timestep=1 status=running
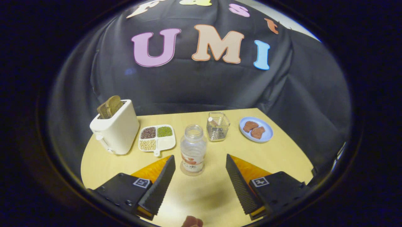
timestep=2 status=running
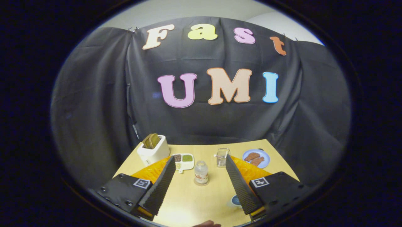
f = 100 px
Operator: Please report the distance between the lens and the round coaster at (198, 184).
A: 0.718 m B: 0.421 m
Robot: B
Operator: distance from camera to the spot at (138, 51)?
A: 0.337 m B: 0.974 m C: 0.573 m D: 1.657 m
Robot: C
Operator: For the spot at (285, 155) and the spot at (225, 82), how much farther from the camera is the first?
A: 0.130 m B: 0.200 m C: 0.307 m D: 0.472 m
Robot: A
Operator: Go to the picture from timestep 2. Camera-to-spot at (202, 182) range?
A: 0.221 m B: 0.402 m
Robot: B
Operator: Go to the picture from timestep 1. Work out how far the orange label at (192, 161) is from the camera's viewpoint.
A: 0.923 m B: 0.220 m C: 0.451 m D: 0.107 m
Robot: B
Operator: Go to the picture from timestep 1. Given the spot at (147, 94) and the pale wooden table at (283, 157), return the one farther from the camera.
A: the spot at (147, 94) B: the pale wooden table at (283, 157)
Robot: A
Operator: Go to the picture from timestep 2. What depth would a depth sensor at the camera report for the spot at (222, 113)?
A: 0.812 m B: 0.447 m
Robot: A
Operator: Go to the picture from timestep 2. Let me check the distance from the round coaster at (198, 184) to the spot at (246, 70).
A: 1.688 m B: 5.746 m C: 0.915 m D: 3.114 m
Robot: C
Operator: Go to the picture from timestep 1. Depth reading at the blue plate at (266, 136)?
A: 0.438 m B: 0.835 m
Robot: A
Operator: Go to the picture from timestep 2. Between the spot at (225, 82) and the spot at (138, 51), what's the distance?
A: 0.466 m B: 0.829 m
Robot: B
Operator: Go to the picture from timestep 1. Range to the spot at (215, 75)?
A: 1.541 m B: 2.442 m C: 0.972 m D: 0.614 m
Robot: D
